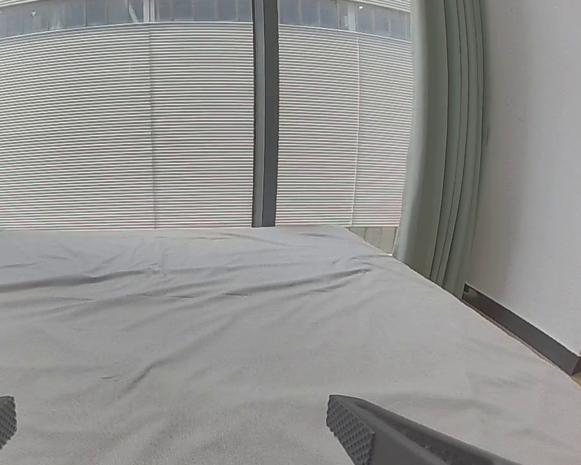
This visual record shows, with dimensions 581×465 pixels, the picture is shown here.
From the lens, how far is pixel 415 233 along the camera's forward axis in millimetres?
1647

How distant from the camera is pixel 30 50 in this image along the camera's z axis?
1.094 meters

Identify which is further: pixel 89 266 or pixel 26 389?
pixel 89 266

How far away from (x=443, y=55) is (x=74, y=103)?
1693mm

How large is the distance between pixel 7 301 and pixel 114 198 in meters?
0.865

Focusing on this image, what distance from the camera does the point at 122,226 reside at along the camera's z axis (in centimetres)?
143.6

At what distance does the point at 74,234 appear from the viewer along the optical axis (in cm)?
117.3

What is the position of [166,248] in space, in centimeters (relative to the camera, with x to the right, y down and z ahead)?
(-42.2, 5.7, 111.5)

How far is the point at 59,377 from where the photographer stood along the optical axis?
44.1 cm

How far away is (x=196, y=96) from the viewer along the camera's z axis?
1420 millimetres

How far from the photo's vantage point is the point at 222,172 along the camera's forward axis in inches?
60.88

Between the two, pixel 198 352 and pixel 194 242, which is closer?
pixel 198 352

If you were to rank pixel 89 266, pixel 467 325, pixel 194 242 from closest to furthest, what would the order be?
pixel 467 325
pixel 89 266
pixel 194 242

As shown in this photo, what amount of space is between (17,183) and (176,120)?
82.5 cm

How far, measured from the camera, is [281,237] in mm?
1362

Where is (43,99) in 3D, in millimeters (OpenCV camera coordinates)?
(-1068, -624, 1169)

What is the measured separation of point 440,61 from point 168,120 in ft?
4.175

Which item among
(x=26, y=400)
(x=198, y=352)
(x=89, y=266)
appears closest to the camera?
(x=26, y=400)

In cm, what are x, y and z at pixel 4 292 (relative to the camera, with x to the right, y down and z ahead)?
(-71.1, 16.3, 64.1)

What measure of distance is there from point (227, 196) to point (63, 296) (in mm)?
990

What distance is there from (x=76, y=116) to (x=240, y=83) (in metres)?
0.776

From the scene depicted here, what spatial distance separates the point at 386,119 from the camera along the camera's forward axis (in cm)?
162.4
